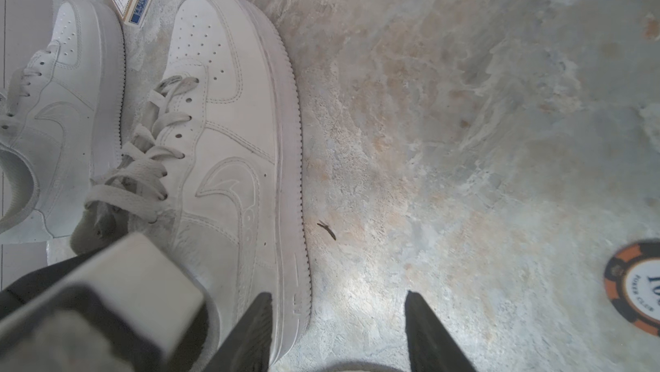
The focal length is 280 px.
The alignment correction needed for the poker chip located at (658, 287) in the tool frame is 14.7 centimeters to the right and 2.2 centimeters down.
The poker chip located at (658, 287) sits 12.6 centimeters from the camera.
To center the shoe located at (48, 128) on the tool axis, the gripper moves 32.1 centimeters to the left and 3.0 centimeters down.
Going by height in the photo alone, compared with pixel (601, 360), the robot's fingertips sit higher.
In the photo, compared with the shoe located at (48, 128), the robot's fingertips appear lower.
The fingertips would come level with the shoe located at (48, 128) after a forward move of 21.6 centimeters.
